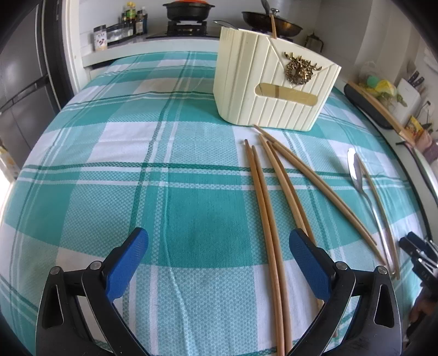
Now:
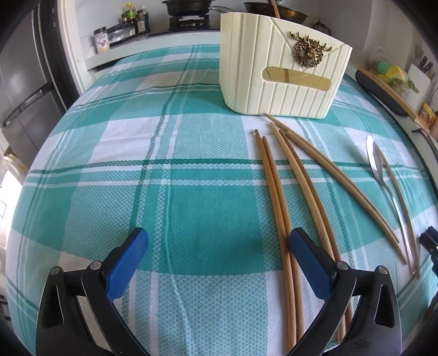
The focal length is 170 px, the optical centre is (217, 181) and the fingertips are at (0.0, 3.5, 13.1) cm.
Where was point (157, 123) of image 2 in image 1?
[154, 128]
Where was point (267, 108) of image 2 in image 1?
[256, 120]
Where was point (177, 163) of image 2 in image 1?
[174, 167]
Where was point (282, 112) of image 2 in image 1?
[270, 124]
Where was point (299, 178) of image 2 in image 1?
[283, 185]
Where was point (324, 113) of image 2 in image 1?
[310, 126]
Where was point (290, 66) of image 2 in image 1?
[282, 83]
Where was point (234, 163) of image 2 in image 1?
[226, 170]
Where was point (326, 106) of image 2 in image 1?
[311, 120]
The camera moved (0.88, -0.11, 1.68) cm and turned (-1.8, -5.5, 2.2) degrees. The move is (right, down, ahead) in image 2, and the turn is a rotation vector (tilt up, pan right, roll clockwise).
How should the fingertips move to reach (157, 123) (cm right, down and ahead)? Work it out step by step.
Match in image 1: (154, 128)
Lens distortion: small
Without the rotation = (154, 128) rotated by (1.8, 5.5, -2.2) degrees = (169, 126)
Shift in x = 169 - 157 = 12 px
Pixels from centre = 169 - 217 = -48 px
Depth = (focal length * move right - pixels from centre * move ahead) / shift = (170 * 0.88 - (-48) * 1.68) / 12 = (149.6 - (-80.64)) / 12 = 230.24 / 12 = 19.2 cm
Right of the camera ≈ -7.5 cm
Down from the camera ≈ -7.2 cm
From the fingertips = (right, down, depth) - fingertips = (-7.5, -7.2, 19.2) - (0.0, 3.5, 13.1) = (-7.5, -10.7, 6.1) cm
Between the fingers? no
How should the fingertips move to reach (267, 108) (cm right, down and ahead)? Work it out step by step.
Match in image 1: (256, 120)
Lens distortion: too large to triangulate
Depth by eye ≈ 18.9 cm
Right of the camera ≈ 6.1 cm
Down from the camera ≈ -9.0 cm
From the fingertips = (right, down, depth) - fingertips = (6.1, -9.0, 18.9) - (0.0, 3.5, 13.1) = (6.1, -12.5, 5.8) cm
Between the fingers? no
